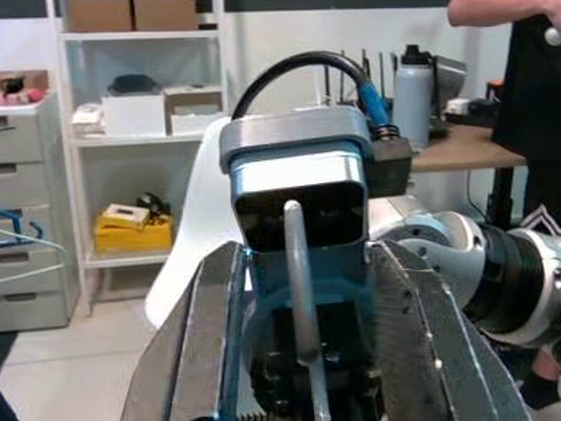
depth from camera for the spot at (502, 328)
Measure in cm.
32.4 centimetres
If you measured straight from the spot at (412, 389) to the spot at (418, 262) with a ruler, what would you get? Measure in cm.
2.5 centimetres
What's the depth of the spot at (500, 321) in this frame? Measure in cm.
32.1 centimetres
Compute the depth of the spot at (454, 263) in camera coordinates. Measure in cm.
29.8 centimetres
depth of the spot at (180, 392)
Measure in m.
0.070 metres
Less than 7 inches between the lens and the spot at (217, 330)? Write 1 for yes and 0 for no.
1
